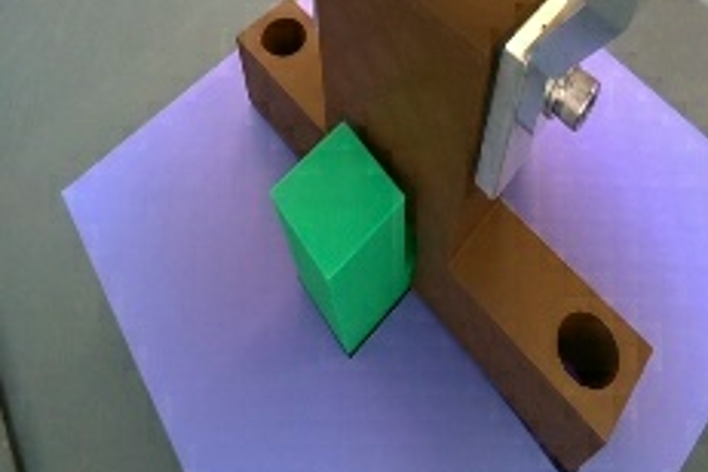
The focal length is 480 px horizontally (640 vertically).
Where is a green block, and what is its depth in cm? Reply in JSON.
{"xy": [341, 216], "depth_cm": 14.6}
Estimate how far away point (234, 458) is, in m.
0.17
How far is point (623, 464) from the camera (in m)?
0.16
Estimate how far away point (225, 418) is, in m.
0.17
